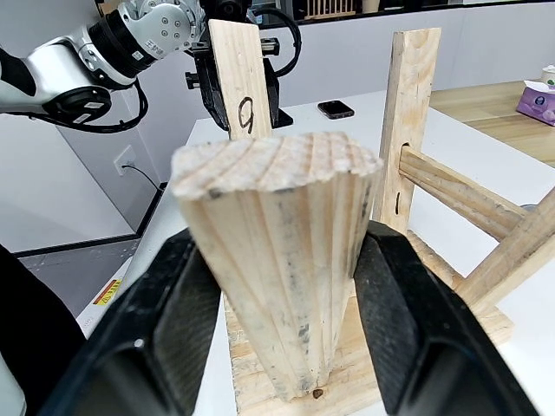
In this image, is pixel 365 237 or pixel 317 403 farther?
pixel 317 403

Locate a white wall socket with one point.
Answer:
[127,159]

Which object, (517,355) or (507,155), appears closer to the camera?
(517,355)

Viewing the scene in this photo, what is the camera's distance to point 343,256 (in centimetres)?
7.7

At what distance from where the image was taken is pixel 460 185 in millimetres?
174

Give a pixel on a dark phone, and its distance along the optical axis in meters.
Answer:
(335, 108), 0.756 meters

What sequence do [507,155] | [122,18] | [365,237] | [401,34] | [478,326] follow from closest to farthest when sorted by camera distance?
[478,326], [365,237], [401,34], [122,18], [507,155]

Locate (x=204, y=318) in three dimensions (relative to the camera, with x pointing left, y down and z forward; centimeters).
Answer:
(2.1, 2.8, 7.2)

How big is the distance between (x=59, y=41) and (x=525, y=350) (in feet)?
1.83

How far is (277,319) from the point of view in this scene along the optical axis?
0.285ft

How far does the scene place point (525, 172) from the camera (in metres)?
0.41

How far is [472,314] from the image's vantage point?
58 mm

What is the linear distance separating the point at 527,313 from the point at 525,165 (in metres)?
0.31

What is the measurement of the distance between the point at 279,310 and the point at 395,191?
192mm

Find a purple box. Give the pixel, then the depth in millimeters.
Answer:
(539, 102), 597 millimeters

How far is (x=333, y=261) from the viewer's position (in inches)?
2.98

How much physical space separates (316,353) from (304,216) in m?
0.08

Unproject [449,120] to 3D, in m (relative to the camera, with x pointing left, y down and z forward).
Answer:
(-0.378, -0.219, 0.598)

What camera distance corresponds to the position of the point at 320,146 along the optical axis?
0.07 meters

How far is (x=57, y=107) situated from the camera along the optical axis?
0.992 feet
